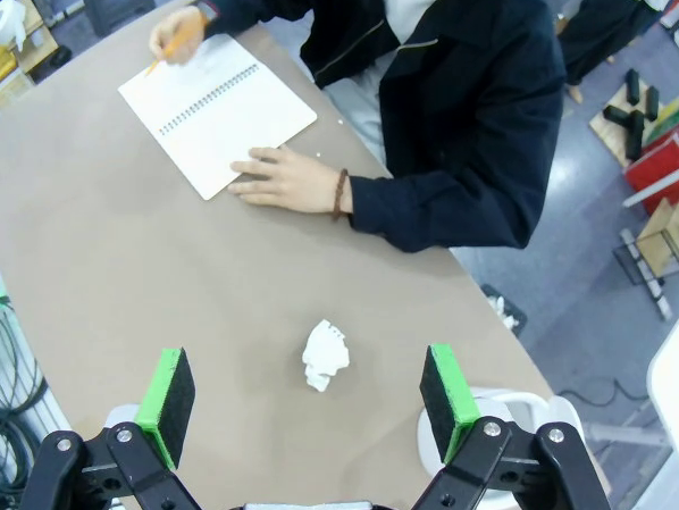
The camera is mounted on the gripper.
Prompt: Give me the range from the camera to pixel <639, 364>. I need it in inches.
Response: 59.1

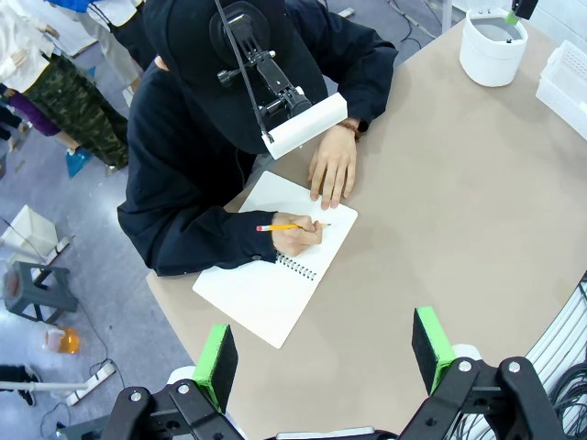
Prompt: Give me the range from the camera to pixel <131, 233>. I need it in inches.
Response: 23.2

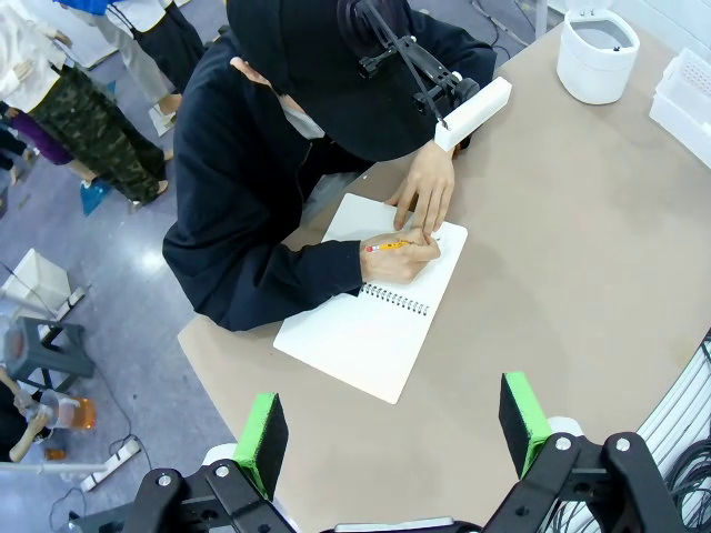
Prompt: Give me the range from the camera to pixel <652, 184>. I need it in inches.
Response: 21.2

